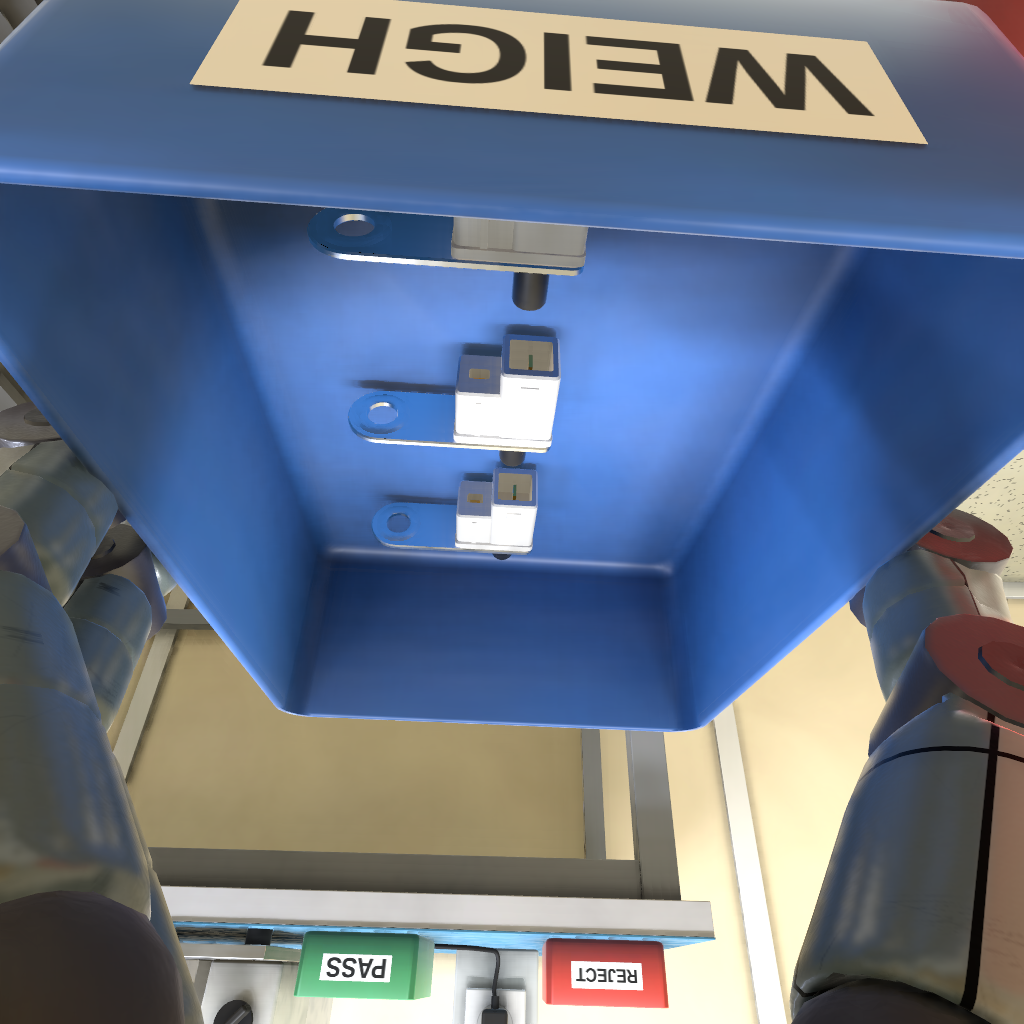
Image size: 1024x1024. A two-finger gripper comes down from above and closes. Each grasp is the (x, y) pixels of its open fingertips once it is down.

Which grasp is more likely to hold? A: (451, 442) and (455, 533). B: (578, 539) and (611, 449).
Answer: A

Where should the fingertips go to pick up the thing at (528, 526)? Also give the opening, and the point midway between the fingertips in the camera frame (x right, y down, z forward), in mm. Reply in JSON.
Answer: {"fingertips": [[405, 475], [592, 496]], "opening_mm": 50, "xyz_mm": [-3, -7, 173]}

